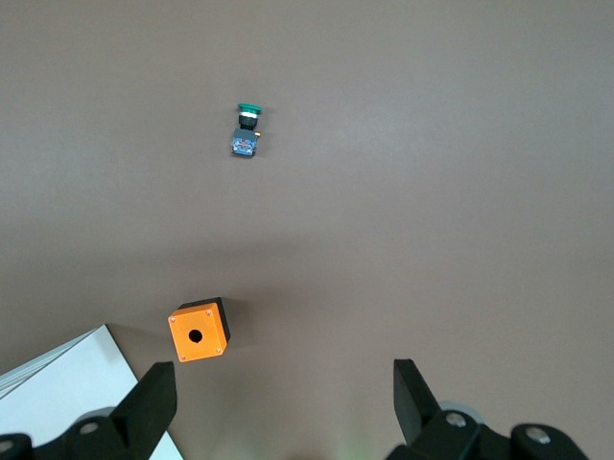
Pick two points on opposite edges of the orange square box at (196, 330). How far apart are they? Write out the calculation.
Physical span ≈ 8.7 cm
Endpoints: (173, 336), (227, 323)
Span in the image = √((227 − 173)² + (336 − 323)²) = 56 px
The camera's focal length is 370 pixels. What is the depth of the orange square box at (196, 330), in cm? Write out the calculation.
Depth = focal length × physical span / span in the image = 370 × 8.7 / 56 = 57.5 cm
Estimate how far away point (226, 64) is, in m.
0.588
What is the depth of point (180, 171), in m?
0.612
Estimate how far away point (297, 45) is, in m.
0.583
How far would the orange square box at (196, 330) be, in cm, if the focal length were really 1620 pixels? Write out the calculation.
Depth = focal length × physical span / span in the image = 1620 × 8.7 / 56 = 251.7 cm
